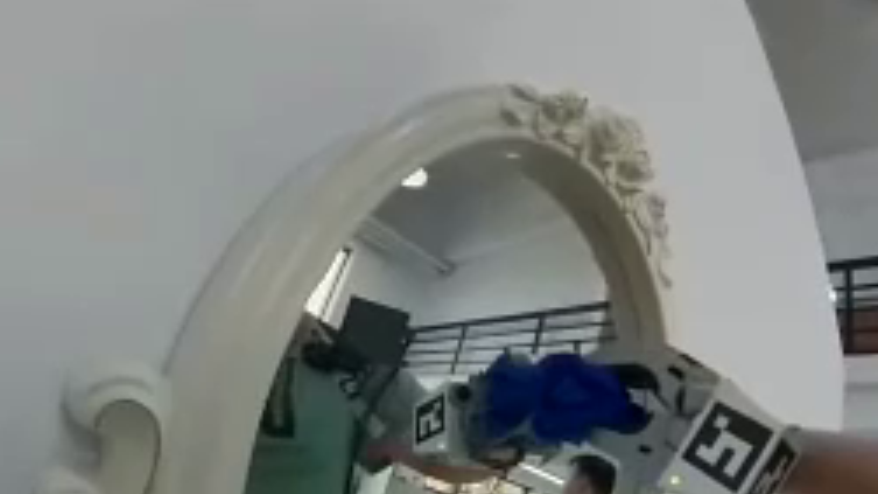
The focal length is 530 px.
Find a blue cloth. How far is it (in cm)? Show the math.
Location: (550, 401)
Edge pixels: (473, 399), (631, 399)
Size in pixels = 631 - 473 = 158 px
True size: about 14.0 cm
Depth = focal length * true size / size in pixels = 530 * 14.0 / 158 = 47.0 cm
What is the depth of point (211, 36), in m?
0.33
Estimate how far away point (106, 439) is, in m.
0.24
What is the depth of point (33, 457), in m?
0.25
